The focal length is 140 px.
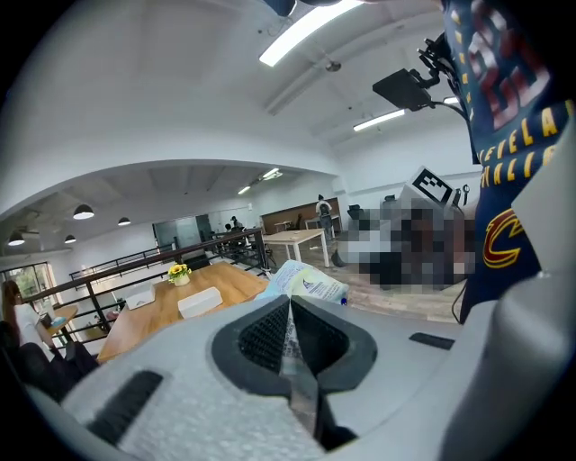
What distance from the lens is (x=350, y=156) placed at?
3.74m

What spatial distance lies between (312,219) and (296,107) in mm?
3812

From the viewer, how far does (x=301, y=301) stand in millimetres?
97

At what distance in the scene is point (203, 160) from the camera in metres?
1.63

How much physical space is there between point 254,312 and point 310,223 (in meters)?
5.31

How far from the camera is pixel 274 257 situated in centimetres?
376.6

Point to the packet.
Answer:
(306, 284)

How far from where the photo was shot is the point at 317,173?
3615mm

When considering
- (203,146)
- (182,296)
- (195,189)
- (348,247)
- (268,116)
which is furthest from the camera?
(195,189)

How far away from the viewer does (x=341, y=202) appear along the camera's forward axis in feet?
14.51

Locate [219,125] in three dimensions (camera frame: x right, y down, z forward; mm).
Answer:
(-1123, -1683, 1736)

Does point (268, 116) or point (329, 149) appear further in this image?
point (329, 149)

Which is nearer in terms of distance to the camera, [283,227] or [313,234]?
[313,234]

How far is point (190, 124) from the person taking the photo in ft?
4.71

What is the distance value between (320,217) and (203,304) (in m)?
4.30

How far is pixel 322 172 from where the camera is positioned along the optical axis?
3.56 metres

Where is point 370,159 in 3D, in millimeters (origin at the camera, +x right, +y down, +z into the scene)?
(2396, -2051, 3384)

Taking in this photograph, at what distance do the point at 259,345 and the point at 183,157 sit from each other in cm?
216.7
